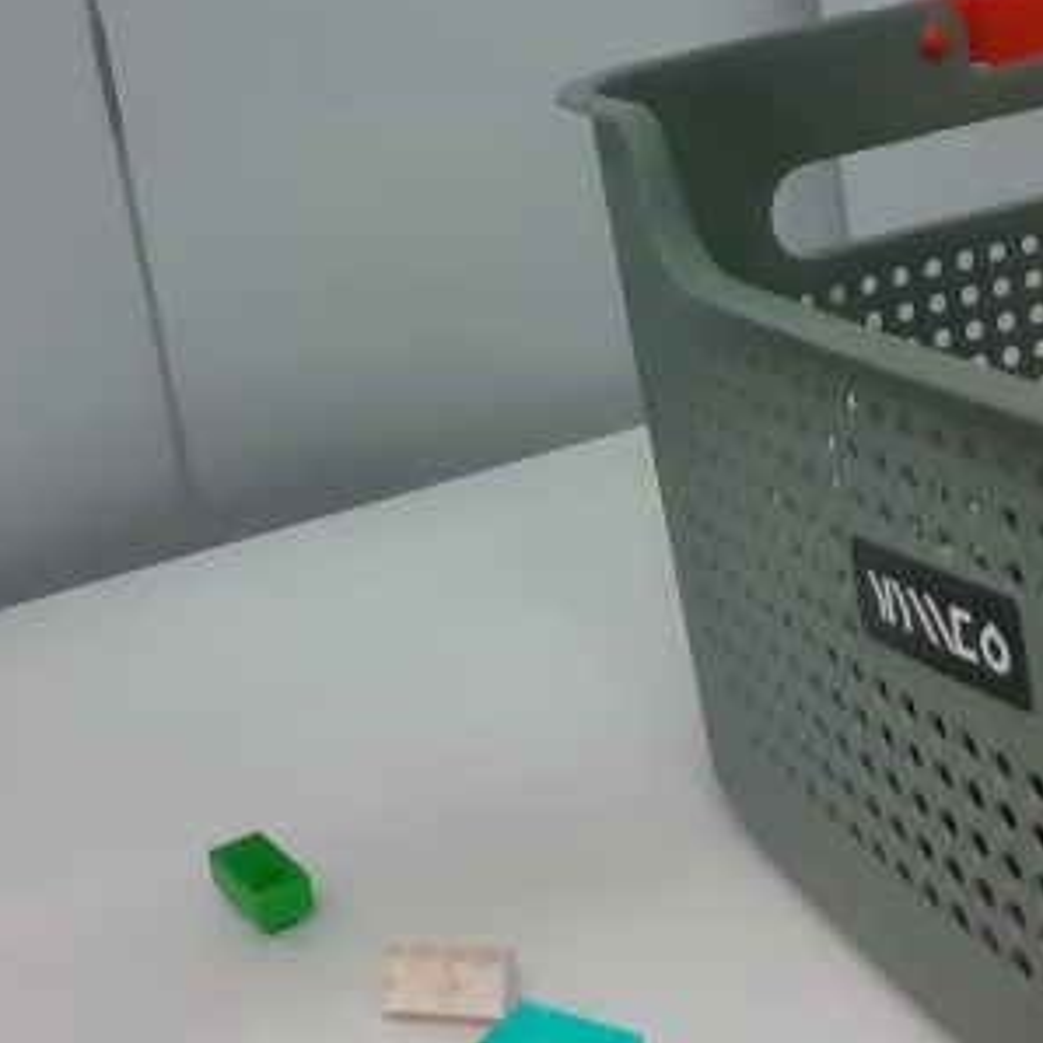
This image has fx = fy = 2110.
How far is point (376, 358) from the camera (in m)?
0.902
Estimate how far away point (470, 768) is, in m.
0.627
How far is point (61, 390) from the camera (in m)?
0.869
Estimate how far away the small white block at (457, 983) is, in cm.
52.4
